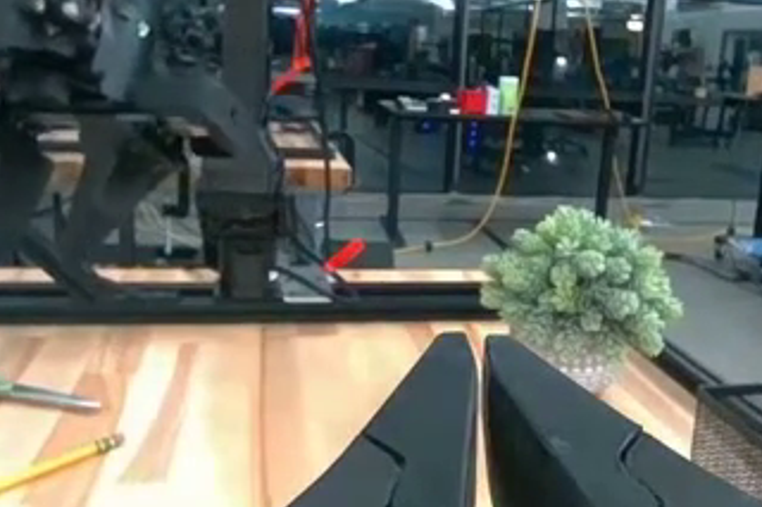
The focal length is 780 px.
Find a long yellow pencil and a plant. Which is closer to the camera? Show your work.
Long yellow pencil: at (98, 448), depth ~ 49.5 cm
Plant: at (579, 289), depth ~ 56.5 cm
Compare the depths: 49.5 < 56.5
Answer: long yellow pencil
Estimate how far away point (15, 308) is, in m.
0.70
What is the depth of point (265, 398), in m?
0.59
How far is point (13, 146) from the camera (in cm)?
40.7
